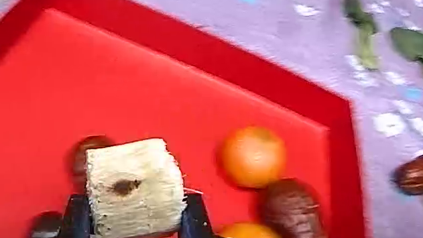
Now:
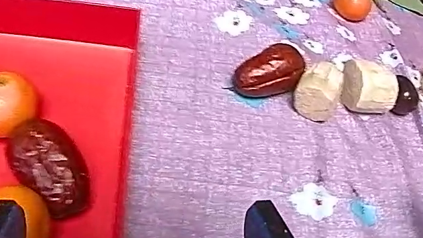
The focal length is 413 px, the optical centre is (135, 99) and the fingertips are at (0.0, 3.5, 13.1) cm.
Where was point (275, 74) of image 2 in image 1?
out of view
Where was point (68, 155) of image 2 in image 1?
[318, 216]
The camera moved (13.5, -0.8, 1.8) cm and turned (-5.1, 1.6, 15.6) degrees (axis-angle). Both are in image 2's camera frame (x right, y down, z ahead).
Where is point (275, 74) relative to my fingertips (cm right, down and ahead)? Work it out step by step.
Same point in image 1: out of view, so can't triangulate
Depth ≈ 24.0 cm
Right of the camera ≈ 8.4 cm
Down from the camera ≈ -1.5 cm
Offset = (right, down, depth) - fingertips = (8.4, -1.5, 24.0) - (0.0, 3.5, 13.1) = (8.4, -5.0, 10.9) cm
Between the fingers? no
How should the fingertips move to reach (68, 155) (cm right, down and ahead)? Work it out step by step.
Same point in image 1: (318, 216)
Lens distortion: too large to triangulate
Depth ≈ 18.4 cm
Right of the camera ≈ -3.1 cm
Down from the camera ≈ 2.6 cm
Offset = (right, down, depth) - fingertips = (-3.1, 2.6, 18.4) - (0.0, 3.5, 13.1) = (-3.1, -0.9, 5.3) cm
Between the fingers? no
